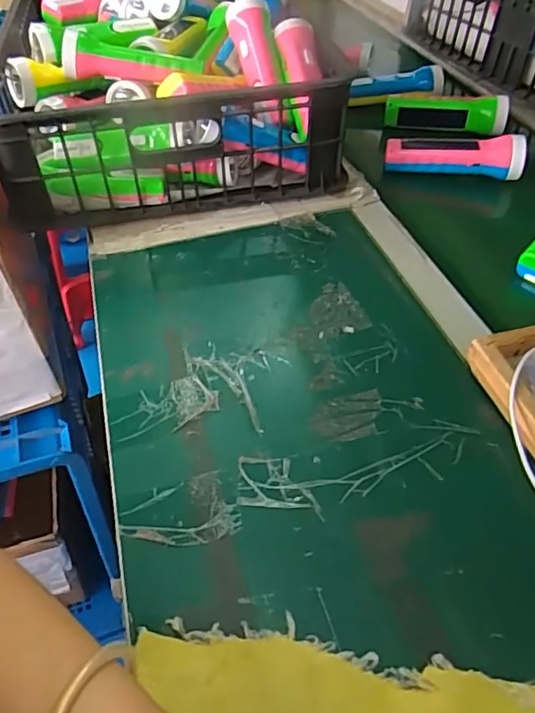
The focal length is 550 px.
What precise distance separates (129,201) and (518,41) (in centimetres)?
63.2

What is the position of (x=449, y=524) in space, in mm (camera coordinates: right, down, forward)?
(119, 110, 380)

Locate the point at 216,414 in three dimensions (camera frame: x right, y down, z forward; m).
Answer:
(-0.040, 0.045, 0.438)

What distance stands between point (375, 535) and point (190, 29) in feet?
2.252

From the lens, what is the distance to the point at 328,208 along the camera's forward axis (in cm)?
62.9

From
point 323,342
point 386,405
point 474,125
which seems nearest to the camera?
point 386,405

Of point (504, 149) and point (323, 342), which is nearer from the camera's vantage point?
point (323, 342)

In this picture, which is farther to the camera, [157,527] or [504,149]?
[504,149]

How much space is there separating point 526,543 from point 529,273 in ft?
0.927

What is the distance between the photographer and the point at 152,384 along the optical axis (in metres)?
0.458

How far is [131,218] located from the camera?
0.615 meters

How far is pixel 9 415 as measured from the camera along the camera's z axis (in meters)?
0.654

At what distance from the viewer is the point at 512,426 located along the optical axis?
0.421 metres

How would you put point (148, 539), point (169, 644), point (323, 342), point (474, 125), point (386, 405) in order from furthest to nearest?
point (474, 125) → point (323, 342) → point (386, 405) → point (148, 539) → point (169, 644)

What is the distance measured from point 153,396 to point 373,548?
20.1cm

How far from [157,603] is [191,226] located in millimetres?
391

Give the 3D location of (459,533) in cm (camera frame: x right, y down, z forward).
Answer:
(12.4, 11.4, 37.6)

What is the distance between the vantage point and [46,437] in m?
0.650

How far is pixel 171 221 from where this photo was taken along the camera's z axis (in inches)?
23.82

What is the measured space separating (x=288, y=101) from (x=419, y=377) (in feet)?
1.007

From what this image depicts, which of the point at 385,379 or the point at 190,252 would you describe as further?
the point at 190,252

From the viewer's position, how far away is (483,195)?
27.52 inches

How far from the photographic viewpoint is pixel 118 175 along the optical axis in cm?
59.2
